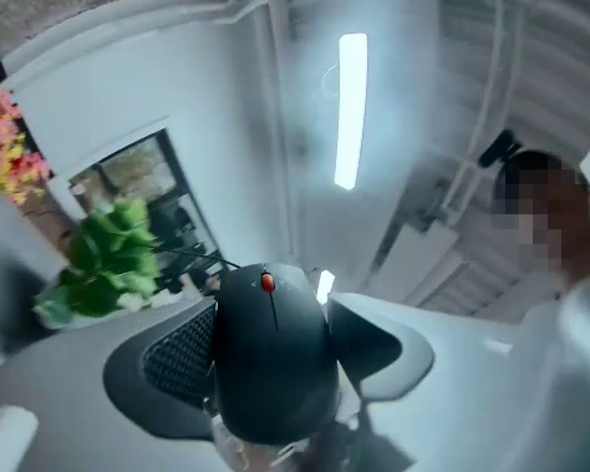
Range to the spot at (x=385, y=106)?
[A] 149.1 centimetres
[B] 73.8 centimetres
A
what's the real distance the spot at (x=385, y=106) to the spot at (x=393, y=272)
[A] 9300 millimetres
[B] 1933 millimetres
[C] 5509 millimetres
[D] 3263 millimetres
B
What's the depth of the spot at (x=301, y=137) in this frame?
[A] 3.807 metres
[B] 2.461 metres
B
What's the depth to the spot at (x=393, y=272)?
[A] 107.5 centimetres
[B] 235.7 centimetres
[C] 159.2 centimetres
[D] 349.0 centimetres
B
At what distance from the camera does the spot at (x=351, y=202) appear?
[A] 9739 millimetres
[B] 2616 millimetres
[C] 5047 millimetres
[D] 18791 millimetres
B
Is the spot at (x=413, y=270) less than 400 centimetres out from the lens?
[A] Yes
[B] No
A
